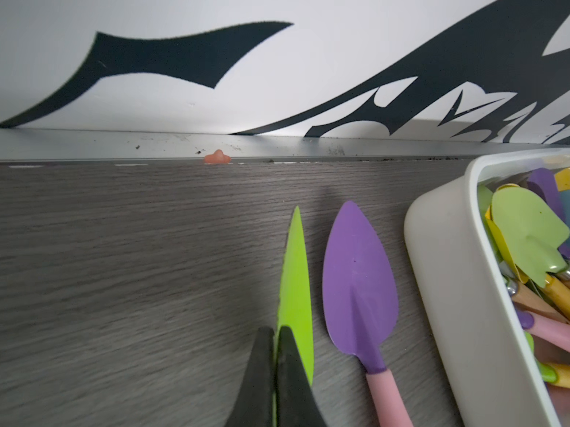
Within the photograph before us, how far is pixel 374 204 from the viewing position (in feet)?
0.76

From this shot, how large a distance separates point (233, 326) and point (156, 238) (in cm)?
6.8

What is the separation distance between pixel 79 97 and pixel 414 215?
26.1 centimetres

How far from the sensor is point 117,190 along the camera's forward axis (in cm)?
13.9

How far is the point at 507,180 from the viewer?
279 mm

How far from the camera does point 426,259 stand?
0.21 meters

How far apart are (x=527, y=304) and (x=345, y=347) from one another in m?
0.19

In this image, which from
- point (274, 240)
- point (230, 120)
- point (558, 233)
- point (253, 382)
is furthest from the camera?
point (558, 233)

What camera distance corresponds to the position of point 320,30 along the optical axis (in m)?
0.15

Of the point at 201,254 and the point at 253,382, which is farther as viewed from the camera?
the point at 201,254

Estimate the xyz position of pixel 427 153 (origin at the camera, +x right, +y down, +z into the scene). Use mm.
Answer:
(191, -76, 338)

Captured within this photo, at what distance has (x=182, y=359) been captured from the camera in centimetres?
13.2

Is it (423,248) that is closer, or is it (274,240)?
(274,240)

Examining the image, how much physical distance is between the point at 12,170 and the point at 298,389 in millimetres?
169

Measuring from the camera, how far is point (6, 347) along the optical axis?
0.338 feet

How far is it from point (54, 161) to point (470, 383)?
12.53 inches

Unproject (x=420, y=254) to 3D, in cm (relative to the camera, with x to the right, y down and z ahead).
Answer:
(11.5, 3.3, 21.7)

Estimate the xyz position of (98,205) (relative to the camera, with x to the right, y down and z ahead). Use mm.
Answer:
(-106, -4, 133)

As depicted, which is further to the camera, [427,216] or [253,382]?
[427,216]

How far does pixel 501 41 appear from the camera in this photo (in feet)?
0.67

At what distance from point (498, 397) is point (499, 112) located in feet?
1.03

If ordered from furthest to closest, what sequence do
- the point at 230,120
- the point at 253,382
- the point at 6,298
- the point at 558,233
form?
1. the point at 558,233
2. the point at 230,120
3. the point at 6,298
4. the point at 253,382

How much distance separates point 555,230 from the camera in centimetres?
26.6
